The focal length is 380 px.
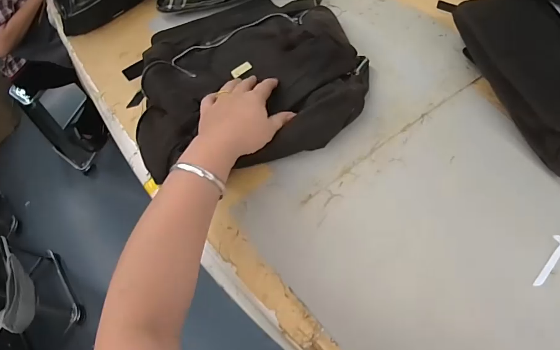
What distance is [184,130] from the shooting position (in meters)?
0.46

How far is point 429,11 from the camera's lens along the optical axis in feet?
1.87

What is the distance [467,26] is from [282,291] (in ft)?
1.30

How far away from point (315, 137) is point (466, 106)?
0.21 metres

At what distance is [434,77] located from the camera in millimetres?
498

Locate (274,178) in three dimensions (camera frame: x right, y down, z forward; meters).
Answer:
(-0.007, 0.004, 0.468)

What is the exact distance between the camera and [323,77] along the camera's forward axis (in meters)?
0.47

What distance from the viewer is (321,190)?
0.45 metres

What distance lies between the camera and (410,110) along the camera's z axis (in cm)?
47.9

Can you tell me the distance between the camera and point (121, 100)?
1.985ft

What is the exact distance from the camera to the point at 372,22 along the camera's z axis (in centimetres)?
57.2

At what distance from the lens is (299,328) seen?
369 mm

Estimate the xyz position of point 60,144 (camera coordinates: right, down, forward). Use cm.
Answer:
(-99.4, -18.0, 150.9)

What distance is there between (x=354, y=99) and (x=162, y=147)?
0.24 metres

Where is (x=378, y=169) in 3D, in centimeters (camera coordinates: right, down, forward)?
(11.7, -0.8, 44.8)
